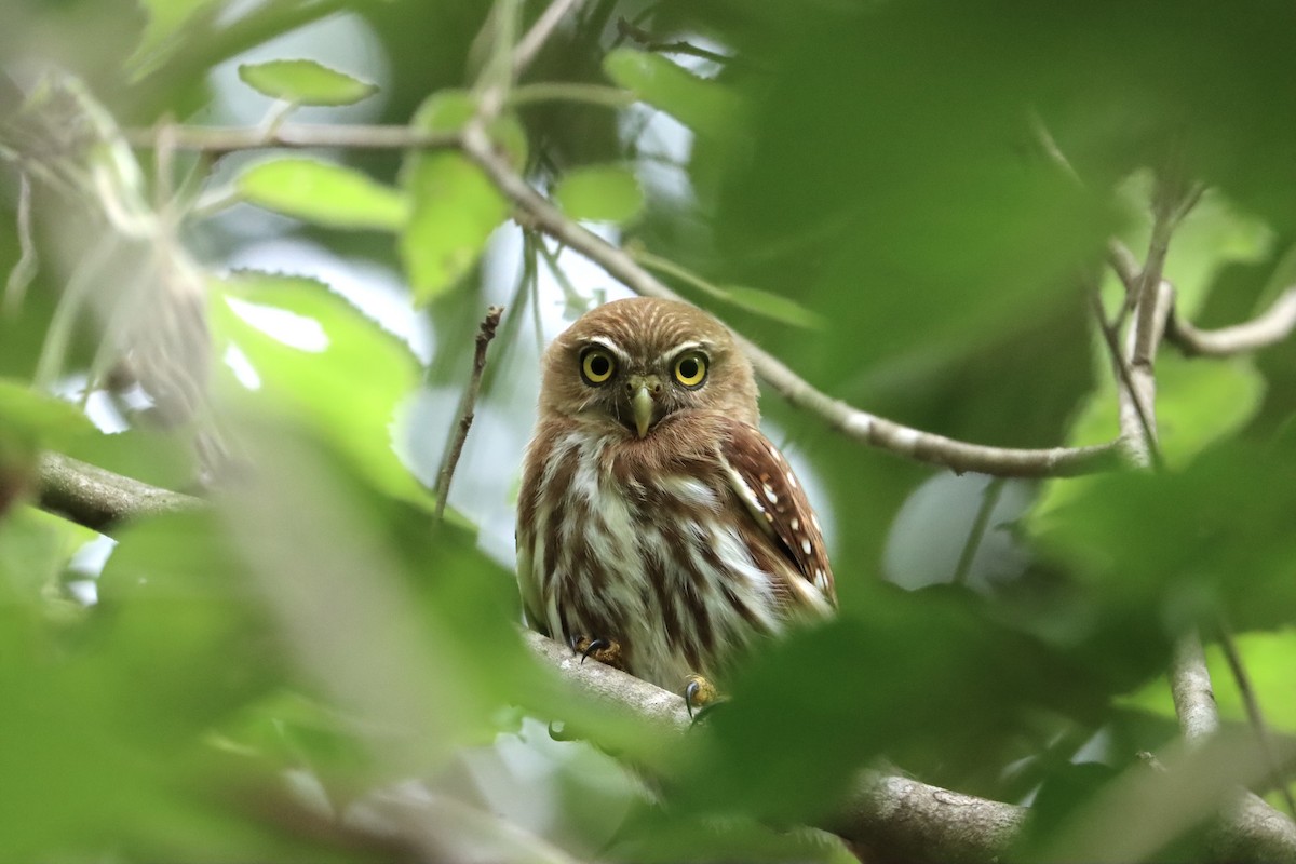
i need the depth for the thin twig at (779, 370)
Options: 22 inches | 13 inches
22 inches
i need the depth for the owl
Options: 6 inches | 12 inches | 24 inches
24 inches
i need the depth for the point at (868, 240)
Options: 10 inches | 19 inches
10 inches
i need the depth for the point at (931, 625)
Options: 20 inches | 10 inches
10 inches
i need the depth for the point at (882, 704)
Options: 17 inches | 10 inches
10 inches
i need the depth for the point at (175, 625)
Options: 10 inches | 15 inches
10 inches
